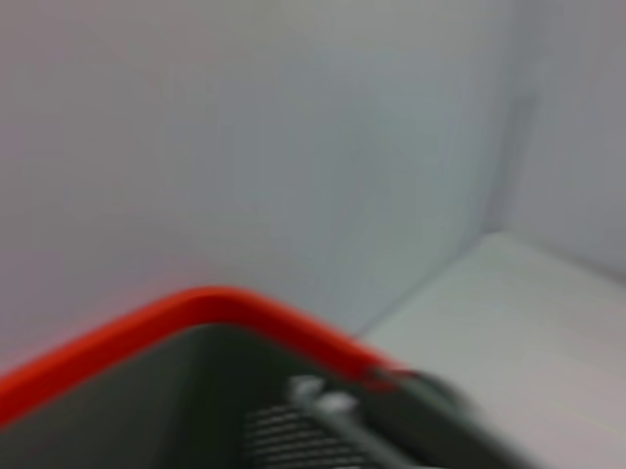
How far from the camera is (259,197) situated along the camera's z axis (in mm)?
394

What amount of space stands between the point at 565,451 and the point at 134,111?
0.456 m

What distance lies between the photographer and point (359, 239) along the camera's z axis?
520 mm

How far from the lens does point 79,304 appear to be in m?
0.314

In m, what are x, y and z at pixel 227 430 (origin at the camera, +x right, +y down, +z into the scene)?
(-0.056, 0.136, 0.424)

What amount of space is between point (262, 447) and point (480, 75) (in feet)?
1.311

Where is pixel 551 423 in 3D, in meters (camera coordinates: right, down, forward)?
(0.223, 0.169, 0.548)

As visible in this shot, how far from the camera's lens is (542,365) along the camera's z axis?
61.0 centimetres

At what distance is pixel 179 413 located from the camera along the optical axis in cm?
39.2

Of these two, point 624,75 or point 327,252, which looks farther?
point 624,75

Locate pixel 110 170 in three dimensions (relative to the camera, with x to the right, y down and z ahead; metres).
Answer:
(-0.098, -0.034, 0.300)

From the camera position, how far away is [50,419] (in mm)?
311

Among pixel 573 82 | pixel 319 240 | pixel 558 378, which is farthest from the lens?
pixel 573 82

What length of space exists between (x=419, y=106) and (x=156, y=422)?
0.325 metres

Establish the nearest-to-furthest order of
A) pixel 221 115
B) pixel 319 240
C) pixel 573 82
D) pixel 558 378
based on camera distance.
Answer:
pixel 221 115, pixel 319 240, pixel 558 378, pixel 573 82

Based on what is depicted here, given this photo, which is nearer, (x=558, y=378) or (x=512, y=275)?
(x=558, y=378)

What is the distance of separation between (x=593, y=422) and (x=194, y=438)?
0.369 meters

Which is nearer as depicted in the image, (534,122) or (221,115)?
(221,115)

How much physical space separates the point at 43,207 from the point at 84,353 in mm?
84

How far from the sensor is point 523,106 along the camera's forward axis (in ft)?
2.334

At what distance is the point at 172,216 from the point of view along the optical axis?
34.3cm

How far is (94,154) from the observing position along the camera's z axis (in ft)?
0.956

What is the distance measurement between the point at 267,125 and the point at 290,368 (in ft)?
0.509
